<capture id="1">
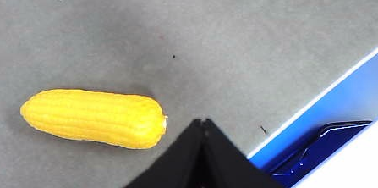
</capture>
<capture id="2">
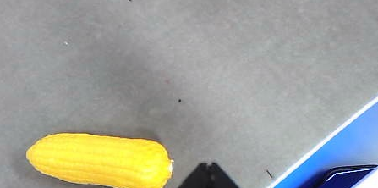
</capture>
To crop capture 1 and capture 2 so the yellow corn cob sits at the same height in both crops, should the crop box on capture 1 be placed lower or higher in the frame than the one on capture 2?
higher
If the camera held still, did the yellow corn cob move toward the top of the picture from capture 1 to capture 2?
no
